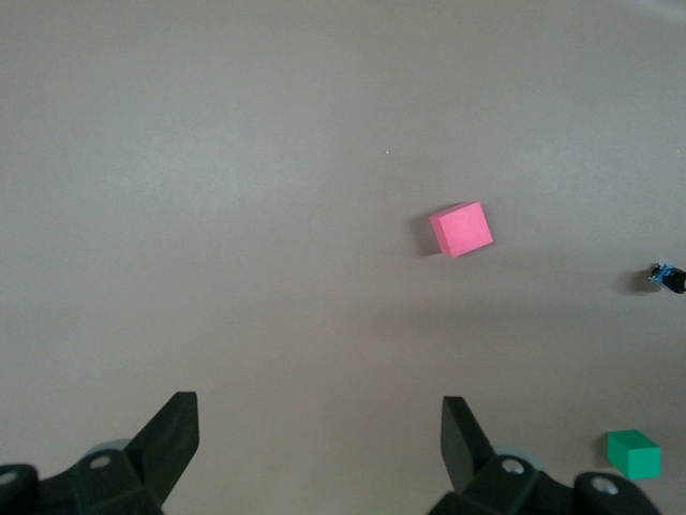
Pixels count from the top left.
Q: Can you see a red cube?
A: yep
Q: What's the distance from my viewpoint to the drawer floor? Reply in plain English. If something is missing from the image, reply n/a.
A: n/a
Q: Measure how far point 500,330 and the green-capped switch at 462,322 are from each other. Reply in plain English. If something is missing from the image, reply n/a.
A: n/a
